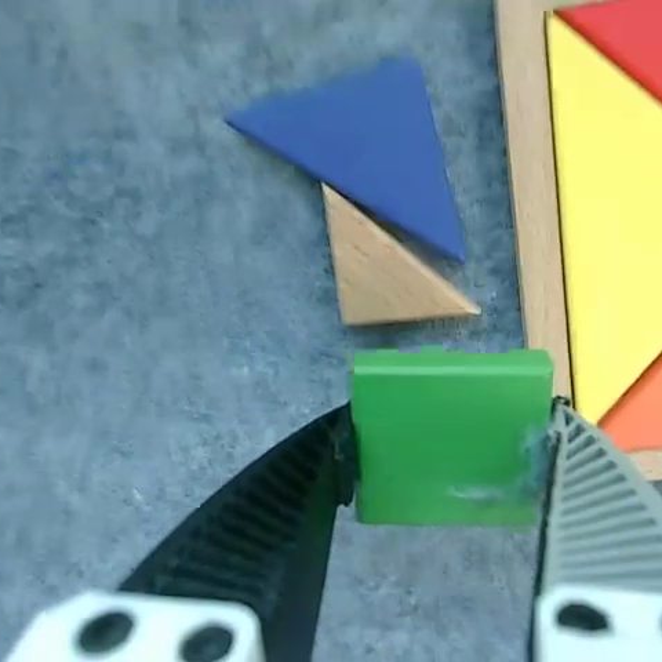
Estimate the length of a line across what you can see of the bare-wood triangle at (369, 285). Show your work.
Physical size ≈ 2.4 cm
Edge pixels: (342, 320), (403, 245)
Apparent size = √((403 − 342)² + (320 − 245)²) = 97 px
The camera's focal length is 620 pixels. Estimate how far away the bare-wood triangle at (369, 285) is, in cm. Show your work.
Distance from the camera = focal length × physical size / apparent size = 620 × 2.4 / 97 = 15.3 cm
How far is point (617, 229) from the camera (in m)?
0.142
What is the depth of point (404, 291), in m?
0.150
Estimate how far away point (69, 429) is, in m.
0.175
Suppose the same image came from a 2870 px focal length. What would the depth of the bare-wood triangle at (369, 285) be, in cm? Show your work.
Distance from the camera = focal length × physical size / apparent size = 2870 × 2.4 / 97 = 71.0 cm
